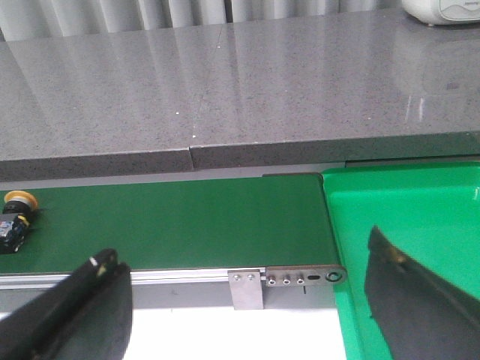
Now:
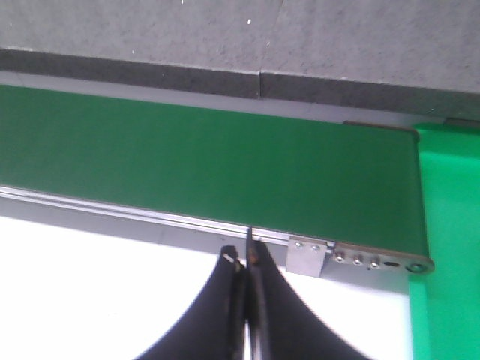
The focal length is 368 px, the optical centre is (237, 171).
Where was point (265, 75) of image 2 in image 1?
[194, 149]
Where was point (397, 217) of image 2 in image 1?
[312, 239]
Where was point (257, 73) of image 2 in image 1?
[187, 149]
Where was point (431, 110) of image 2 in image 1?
[329, 157]
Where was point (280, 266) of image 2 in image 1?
[228, 306]
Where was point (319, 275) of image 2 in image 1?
[263, 306]
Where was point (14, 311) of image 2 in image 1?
out of view
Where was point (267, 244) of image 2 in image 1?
[212, 284]
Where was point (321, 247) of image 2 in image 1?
[255, 275]
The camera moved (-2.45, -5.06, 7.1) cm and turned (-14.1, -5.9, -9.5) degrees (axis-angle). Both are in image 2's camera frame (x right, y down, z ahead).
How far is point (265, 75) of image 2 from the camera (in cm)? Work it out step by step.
Same point in image 1: (194, 149)
Lens distortion: small
Without the rotation = (194, 149) rotated by (14.1, 5.9, 9.5) degrees = (243, 52)
Disparity in y = 52 - 75 = -23 px
Pixels from centre = 52 - 171 = -119 px
Depth = (focal length * move down - pixels from centre * move ahead) / disparity = (368 * (-5.06) - (-119) * 7.1) / (-23) = (-1862.08 - (-844.9)) / (-23) = -1017.18 / (-23) = 44.2 cm
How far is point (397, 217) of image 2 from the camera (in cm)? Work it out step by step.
Same point in image 1: (312, 239)
Lens distortion: small
Without the rotation = (312, 239) rotated by (14.1, 5.9, 9.5) degrees = (346, 163)
Disparity in y = 163 - 217 = -54 px
Pixels from centre = 163 - 171 = -8 px
Depth = (focal length * move down - pixels from centre * move ahead) / disparity = (368 * (-5.06) - (-8) * 7.1) / (-54) = (-1862.08 - (-56.8)) / (-54) = -1805.28 / (-54) = 33.4 cm
